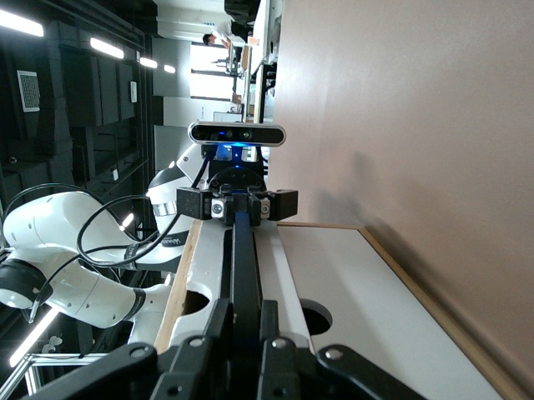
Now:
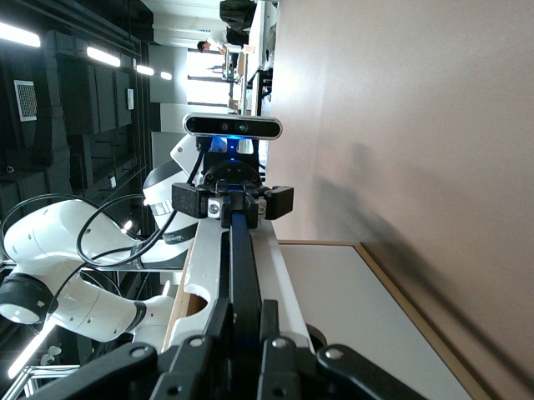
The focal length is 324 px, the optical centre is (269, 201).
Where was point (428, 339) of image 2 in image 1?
[436, 318]
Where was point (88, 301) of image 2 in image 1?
[86, 287]
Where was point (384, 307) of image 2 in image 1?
[389, 287]
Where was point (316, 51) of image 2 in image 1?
[322, 35]
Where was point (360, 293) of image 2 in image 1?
[365, 273]
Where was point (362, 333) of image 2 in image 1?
[367, 311]
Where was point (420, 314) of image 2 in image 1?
[426, 294]
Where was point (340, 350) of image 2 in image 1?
on the gripper
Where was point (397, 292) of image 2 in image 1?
[403, 273]
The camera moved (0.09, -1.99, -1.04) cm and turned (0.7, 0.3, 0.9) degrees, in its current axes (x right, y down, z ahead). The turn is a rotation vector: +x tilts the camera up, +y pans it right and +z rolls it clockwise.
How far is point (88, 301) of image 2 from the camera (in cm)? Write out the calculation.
Match in image 1: (86, 287)
Lens distortion: small
Corrected for the turn = (86, 287) rotated by (-0.7, -0.3, -0.9) degrees = (85, 294)
Shift in y = 294 − 301 = -7 px, too small to triangulate
Depth ≈ 68.5 cm
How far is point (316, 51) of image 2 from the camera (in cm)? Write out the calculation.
Match in image 1: (322, 35)
Lens distortion: small
Corrected for the turn = (322, 35) rotated by (-0.7, -0.3, -0.9) degrees = (317, 39)
Shift in y = 39 − 51 = -12 px
Pixels from centre = 39 − 201 = -162 px
Depth = (focal length × move down − pixels from centre × move ahead) / shift = (324 × (-1.99) − (-162) × (-1.04)) / (-12) = (-644.76 − 168.48) / (-12) = -813.24 / (-12) = 67.8 cm
